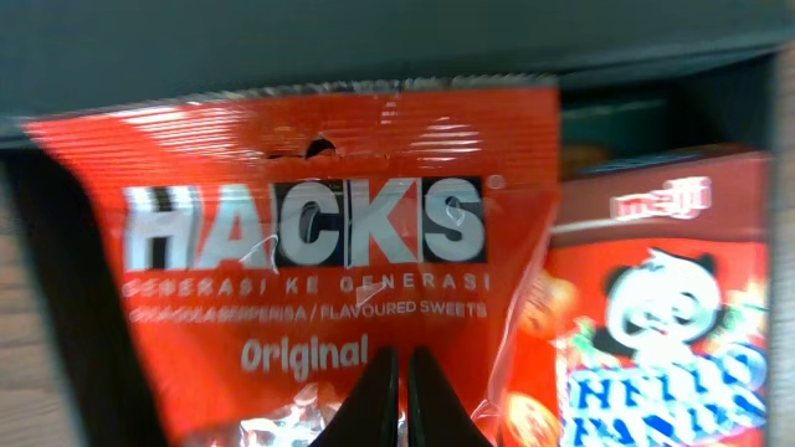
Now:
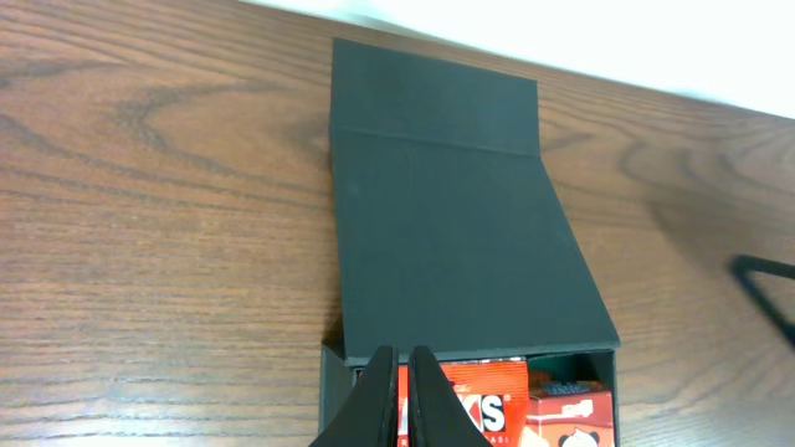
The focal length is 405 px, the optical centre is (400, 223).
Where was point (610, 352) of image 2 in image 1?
[765, 55]
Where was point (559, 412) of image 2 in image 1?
[608, 214]
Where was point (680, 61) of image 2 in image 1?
out of view
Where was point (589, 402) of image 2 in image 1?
[696, 185]
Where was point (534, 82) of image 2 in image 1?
out of view
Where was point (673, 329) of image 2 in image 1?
out of view
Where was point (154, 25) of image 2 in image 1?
out of view
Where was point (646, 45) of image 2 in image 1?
out of view
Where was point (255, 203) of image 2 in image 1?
out of view
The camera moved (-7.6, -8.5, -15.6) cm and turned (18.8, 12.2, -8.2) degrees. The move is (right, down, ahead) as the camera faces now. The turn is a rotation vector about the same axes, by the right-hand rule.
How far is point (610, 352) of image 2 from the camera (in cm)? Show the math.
In image 1: (765, 55)
Lens distortion: small
Corrected for the turn = (765, 55) rotated by (-18.8, -12.2, 8.2) degrees = (626, 247)
Disparity in y = 247 - 352 = -105 px
Pixels from centre = 247 - 223 = 24 px
Depth = (focal length · move down - pixels from centre · move ahead) / disparity = (405 · (-8.5) - 24 · (-15.6)) / (-105) = (-3442.5 - (-374.4)) / (-105) = -3068.1 / (-105) = 29.2 cm
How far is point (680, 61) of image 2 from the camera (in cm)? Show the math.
In image 1: out of view, so can't triangulate
Depth by eye ≈ 42.4 cm
